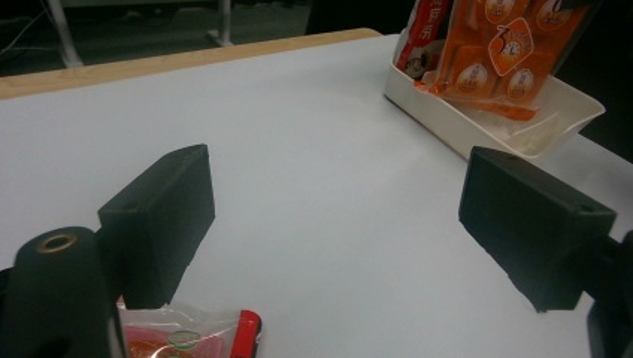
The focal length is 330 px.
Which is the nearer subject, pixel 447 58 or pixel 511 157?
pixel 511 157

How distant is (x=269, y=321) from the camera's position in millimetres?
218

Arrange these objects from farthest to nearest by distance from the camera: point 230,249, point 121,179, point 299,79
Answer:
point 299,79, point 121,179, point 230,249

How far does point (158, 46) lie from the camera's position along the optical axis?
1713 millimetres

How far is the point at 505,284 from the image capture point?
11.11 inches

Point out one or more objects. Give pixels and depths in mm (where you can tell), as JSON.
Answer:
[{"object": "hanging bag", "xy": [493, 51], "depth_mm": 373}, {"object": "packet", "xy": [185, 336], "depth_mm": 190}, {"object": "tray", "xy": [523, 130]}]

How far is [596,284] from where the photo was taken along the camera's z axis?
6.6 centimetres

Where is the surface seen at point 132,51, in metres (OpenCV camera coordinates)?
(-0.932, -0.647, 1.626)

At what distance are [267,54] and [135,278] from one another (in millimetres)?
496

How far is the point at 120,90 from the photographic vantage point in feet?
1.17

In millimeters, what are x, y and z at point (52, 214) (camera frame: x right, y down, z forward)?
(-195, 26, 238)

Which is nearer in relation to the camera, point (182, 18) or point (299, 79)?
point (299, 79)

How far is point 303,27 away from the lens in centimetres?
232.2

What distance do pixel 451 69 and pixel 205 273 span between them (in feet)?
1.17

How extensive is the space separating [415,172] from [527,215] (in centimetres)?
29.7

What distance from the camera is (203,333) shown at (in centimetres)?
19.8

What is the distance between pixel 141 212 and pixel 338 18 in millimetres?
1625

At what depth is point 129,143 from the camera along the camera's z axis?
0.30 metres
